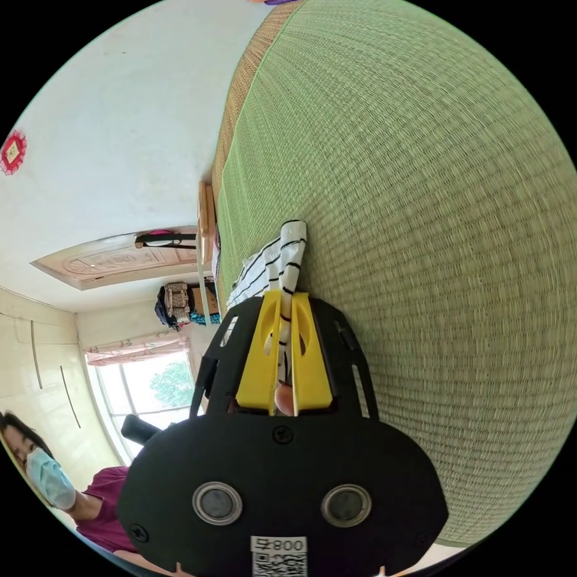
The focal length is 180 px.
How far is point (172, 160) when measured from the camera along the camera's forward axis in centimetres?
69.2

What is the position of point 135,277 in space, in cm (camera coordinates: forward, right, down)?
(191.8, -208.5, -17.7)

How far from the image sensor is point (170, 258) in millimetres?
1964

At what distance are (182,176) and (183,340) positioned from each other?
2978 millimetres

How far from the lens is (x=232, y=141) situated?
0.419m

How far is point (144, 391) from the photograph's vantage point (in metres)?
2.514

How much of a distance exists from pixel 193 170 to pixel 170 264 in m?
1.769

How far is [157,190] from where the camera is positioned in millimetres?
851

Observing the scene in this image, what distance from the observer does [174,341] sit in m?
2.834

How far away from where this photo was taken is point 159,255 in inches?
70.86

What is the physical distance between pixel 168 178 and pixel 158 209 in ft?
1.077

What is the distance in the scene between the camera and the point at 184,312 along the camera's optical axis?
2445mm

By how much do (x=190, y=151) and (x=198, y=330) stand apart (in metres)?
3.093

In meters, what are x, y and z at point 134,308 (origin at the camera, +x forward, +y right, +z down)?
(2.575, -2.858, 0.337)

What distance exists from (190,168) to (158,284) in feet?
7.172

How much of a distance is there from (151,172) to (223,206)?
67.1cm

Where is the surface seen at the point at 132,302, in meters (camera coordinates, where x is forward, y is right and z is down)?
(2.554, -2.863, 0.229)

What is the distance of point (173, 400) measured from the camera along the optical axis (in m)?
2.742
